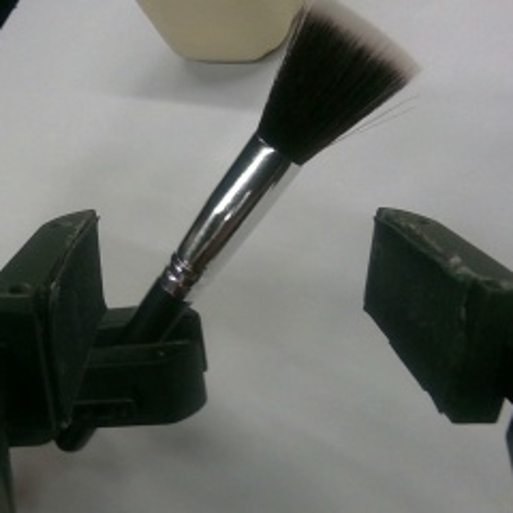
<question>The silver ferrule less wide than 3 cm? (Y/N)</question>
<answer>Y</answer>
